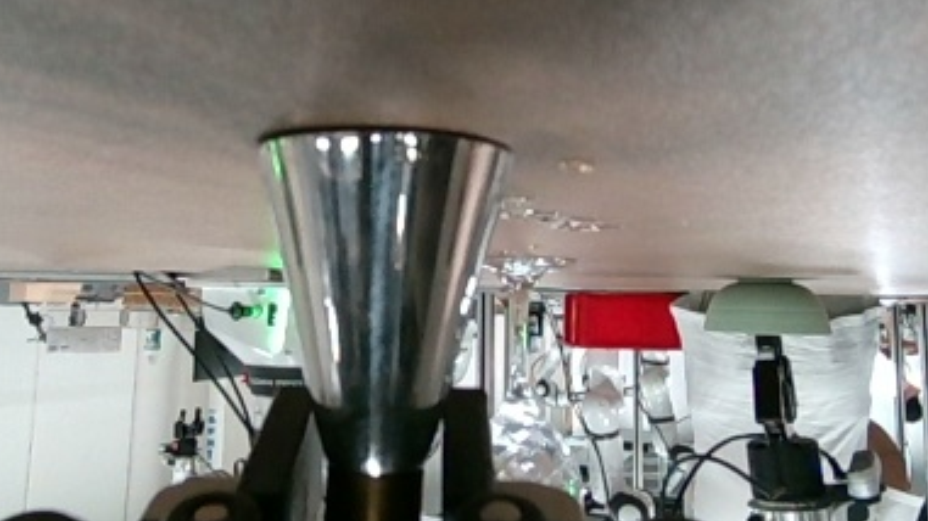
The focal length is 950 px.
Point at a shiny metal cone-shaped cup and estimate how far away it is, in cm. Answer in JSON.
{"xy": [388, 210], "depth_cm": 12.9}
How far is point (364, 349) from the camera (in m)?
0.132
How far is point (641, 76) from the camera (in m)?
0.101
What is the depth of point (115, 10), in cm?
8.4
